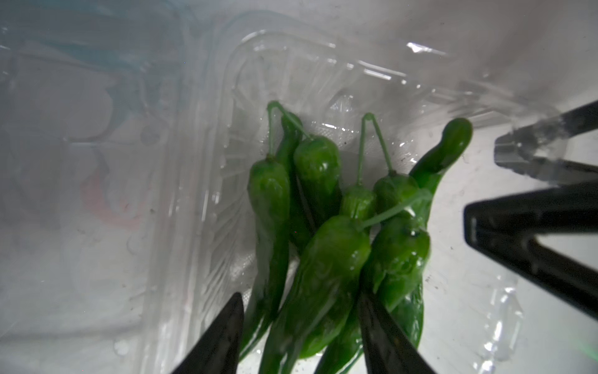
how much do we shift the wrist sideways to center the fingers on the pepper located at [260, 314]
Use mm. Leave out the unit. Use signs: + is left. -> 17
